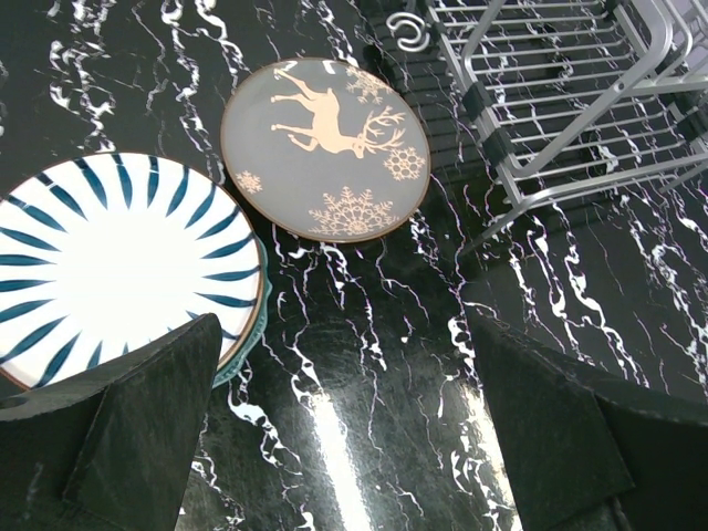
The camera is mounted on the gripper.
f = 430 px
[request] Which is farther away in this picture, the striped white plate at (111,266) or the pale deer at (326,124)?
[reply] The pale deer
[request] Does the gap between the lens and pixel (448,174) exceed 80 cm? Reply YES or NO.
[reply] NO
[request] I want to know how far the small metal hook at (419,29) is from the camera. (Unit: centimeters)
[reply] Roughly 46.2 cm
